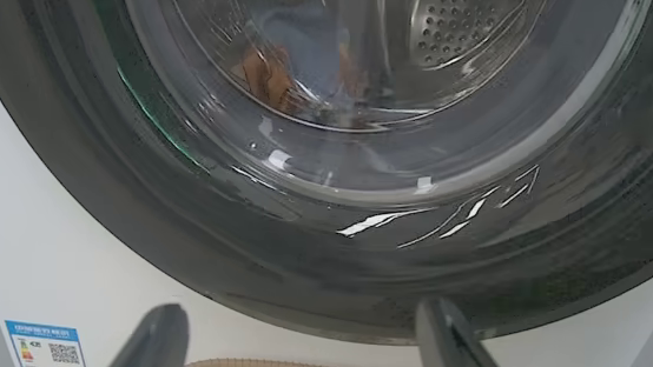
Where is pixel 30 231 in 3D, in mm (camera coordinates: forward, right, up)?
(441, -231, -38)

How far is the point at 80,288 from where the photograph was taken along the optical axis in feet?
1.55

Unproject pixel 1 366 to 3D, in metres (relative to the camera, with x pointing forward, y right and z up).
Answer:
(0.610, -0.357, -0.202)

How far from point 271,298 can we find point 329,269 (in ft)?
0.15

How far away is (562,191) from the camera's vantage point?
363 mm

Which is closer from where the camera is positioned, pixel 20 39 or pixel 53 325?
pixel 20 39

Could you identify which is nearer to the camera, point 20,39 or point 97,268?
point 20,39

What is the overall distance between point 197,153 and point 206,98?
4.0 centimetres

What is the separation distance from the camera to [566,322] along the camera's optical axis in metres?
0.47

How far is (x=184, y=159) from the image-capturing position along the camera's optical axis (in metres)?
0.38

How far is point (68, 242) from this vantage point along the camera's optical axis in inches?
17.51

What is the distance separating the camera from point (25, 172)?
41.1cm

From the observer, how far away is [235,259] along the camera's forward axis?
1.303 ft

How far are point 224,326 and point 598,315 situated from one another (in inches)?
12.28

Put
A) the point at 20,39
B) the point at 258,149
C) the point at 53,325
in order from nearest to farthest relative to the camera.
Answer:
the point at 20,39
the point at 258,149
the point at 53,325

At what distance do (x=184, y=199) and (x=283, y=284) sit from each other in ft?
0.29

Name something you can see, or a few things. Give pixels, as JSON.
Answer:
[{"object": "clothes", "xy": [274, 59]}]

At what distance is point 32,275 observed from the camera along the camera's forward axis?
46.7 centimetres
